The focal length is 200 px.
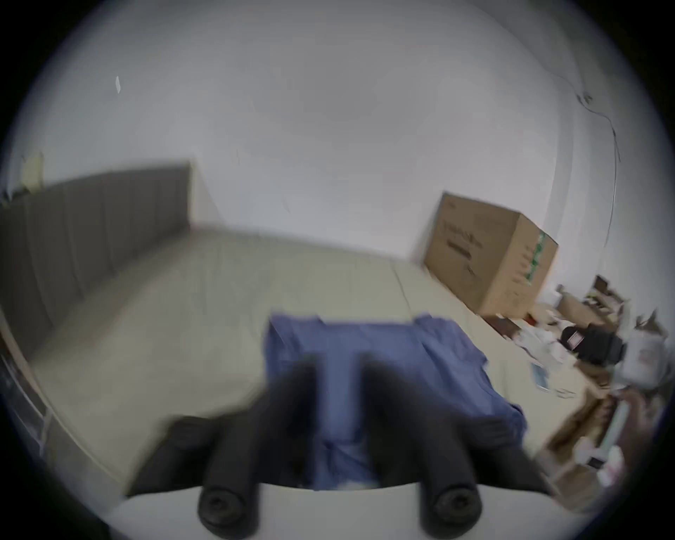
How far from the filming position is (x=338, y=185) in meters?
1.052

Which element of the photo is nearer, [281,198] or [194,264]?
[194,264]

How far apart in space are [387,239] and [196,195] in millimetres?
1208

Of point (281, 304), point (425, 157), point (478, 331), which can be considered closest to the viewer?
point (281, 304)

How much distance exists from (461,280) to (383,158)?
31.55 inches

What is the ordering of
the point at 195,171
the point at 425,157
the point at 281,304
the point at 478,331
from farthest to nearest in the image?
the point at 425,157
the point at 195,171
the point at 478,331
the point at 281,304

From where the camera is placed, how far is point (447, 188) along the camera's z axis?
111.7cm

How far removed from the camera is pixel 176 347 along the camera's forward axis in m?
0.329

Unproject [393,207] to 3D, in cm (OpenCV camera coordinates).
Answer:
(33.5, -38.3, 114.0)

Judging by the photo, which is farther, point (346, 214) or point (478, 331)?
point (346, 214)

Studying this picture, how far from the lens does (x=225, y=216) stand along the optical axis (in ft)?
3.373

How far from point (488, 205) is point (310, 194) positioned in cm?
93.9

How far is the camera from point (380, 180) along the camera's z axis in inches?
41.92

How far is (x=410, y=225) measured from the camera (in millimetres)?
1198

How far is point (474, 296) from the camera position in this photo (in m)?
0.810

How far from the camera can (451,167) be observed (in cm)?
105.9

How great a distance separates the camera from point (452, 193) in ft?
3.727

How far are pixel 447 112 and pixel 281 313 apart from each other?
1.481m

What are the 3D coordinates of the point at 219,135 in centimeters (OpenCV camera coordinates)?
(-66.5, -76.3, 82.6)

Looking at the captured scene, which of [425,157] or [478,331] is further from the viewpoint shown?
[425,157]

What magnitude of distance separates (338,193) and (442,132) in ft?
2.655

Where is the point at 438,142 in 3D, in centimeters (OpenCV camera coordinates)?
(63.1, -80.7, 98.6)

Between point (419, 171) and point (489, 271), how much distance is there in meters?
0.713
